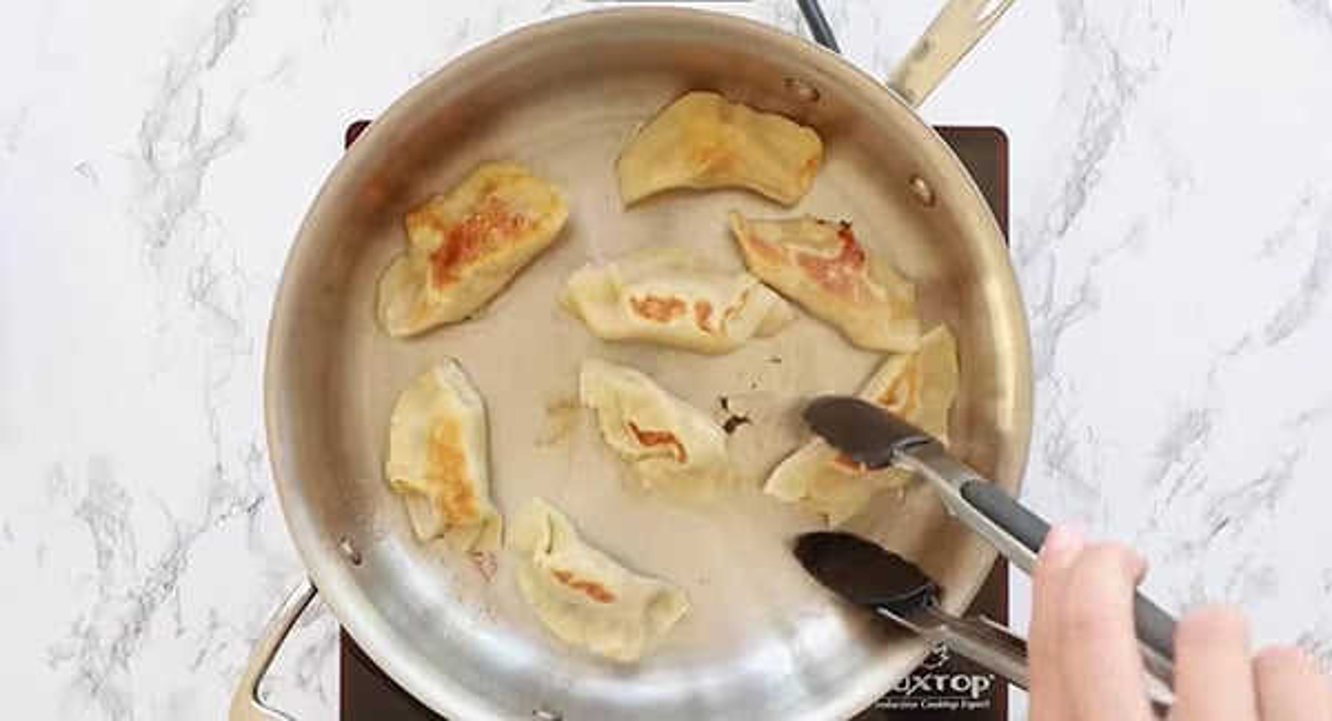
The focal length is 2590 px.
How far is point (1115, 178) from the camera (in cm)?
105.6
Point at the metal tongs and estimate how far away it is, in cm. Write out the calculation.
Position in the image: (973, 506)
Opposite edges: (826, 395), (1173, 657)
Span in the image = √((1173 - 826)² + (657 - 395)²) = 435 px
Actual span ≈ 15.7 cm
Depth = focal length · actual span / span in the image = 2590 · 15.7 / 435 = 93.5 cm
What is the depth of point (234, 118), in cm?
104.8
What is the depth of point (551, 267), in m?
1.034
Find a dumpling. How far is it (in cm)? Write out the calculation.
Position in the image: (675, 302)
Opposite edges: (564, 289), (793, 316)
Span in the image = √((793 - 564)² + (316 - 289)²) = 231 px
Actual span ≈ 9.1 cm
Depth = focal length · actual span / span in the image = 2590 · 9.1 / 231 = 102.0 cm
